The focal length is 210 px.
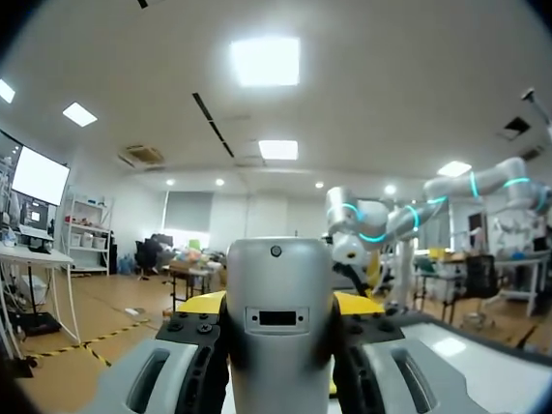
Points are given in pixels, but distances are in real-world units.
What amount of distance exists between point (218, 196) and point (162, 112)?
3.31 meters

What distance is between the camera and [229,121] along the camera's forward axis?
101.27 inches

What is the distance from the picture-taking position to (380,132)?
8.265 feet

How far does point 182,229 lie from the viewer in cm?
520.4

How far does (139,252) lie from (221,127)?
3.86m

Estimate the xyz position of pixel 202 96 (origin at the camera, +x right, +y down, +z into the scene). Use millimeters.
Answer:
(-868, -1287, 2033)

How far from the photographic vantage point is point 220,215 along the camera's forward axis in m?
5.30

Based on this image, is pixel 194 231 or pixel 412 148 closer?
pixel 412 148

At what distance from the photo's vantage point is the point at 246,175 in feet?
14.00

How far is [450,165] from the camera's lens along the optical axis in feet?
9.83

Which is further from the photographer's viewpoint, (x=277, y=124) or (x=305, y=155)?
(x=305, y=155)

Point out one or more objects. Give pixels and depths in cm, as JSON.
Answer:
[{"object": "probe", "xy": [279, 344], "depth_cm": 7.5}]

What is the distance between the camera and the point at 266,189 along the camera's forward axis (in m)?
5.09

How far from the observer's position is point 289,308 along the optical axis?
0.08m

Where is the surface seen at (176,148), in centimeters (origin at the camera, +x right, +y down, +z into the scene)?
(-179.8, -104.6, 327.8)

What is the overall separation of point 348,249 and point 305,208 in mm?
4888

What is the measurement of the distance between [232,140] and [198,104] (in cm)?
98.7

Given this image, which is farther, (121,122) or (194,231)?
(194,231)
